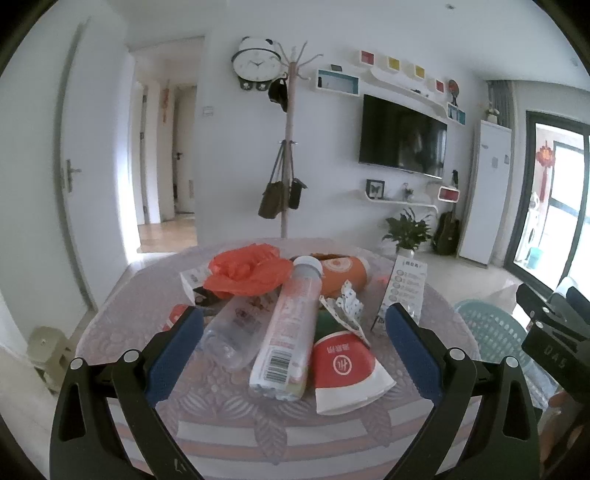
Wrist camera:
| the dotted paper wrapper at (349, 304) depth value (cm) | 22.8 |
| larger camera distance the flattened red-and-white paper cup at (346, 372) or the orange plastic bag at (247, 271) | orange plastic bag |
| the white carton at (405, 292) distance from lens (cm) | 27.8 |
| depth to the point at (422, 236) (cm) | 190.0 |
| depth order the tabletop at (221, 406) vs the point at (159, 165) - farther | point at (159, 165) |
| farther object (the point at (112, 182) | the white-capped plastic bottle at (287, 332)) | point at (112, 182) |
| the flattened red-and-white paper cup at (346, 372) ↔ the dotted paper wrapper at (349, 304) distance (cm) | 7.4 |
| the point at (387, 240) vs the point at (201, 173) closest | point at (201, 173) |
